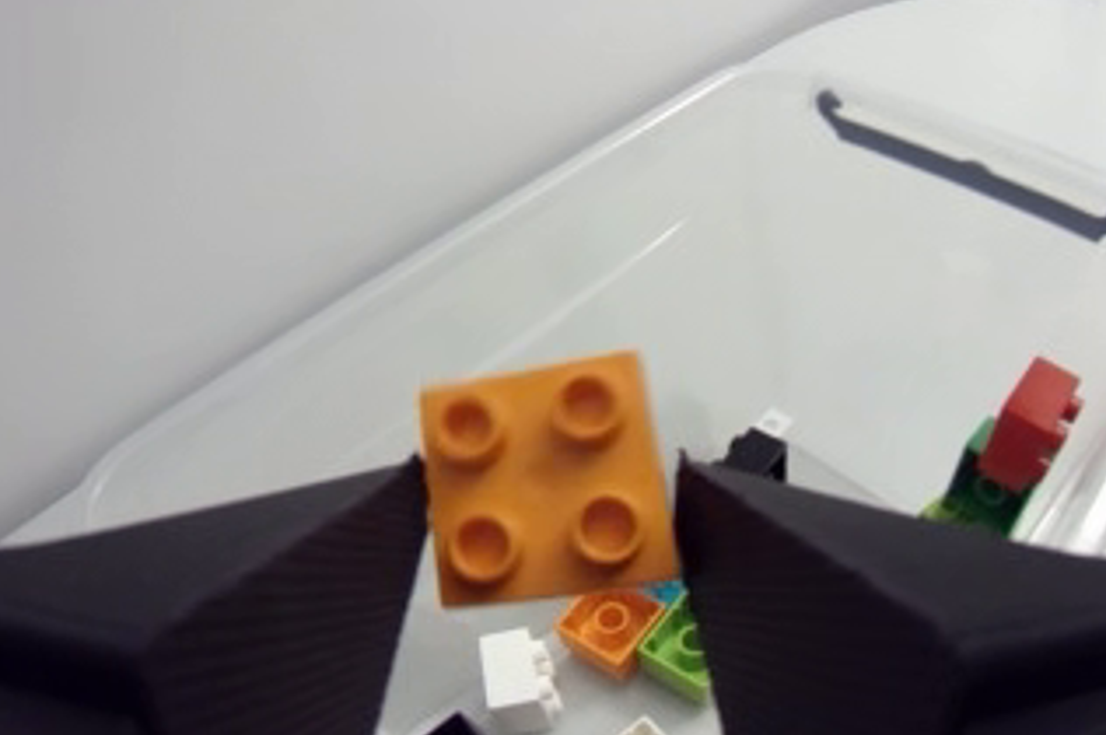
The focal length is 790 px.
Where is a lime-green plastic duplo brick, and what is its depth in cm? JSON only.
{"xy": [670, 649], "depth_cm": 27.5}
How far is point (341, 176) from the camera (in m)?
0.494
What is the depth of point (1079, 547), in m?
0.116
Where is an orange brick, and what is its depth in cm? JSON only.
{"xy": [547, 484], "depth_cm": 10.1}
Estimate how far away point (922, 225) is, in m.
0.261
